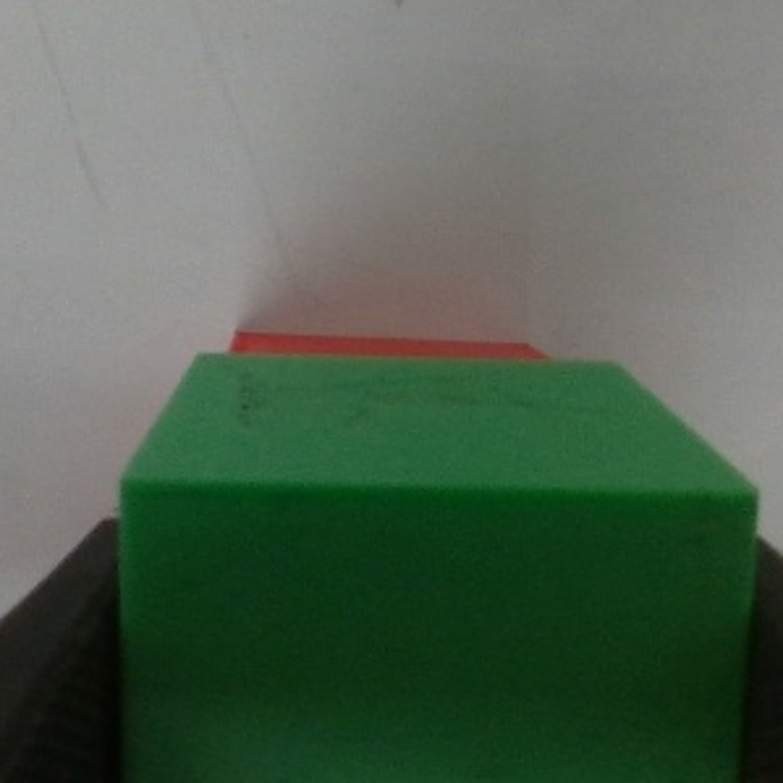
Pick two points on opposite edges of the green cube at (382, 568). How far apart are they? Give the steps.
True span ≈ 5.3 cm
Edge pixels: (119, 568), (755, 568)
Apparent span = 755 − 119 = 636 px
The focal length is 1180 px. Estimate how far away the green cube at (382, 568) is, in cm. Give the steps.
Distance from the camera = focal length × true span / apparent span = 1180 × 5.3 / 636 = 9.8 cm
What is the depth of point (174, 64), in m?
0.19
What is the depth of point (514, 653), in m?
0.10
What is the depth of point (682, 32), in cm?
19.3
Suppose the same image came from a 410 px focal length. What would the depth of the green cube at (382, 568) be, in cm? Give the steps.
Distance from the camera = focal length × true span / apparent span = 410 × 5.3 / 636 = 3.4 cm
